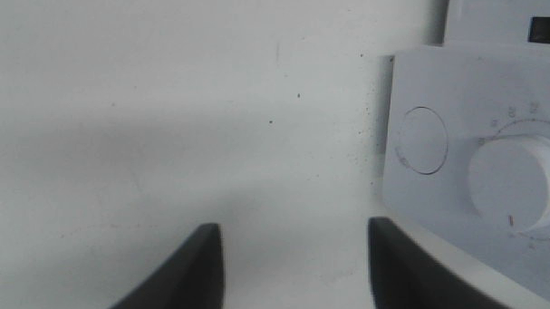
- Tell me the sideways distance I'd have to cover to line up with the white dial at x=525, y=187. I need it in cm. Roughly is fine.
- right by 8 cm
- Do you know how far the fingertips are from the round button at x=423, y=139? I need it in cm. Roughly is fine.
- about 14 cm
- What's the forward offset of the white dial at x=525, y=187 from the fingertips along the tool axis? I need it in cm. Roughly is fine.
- about 5 cm
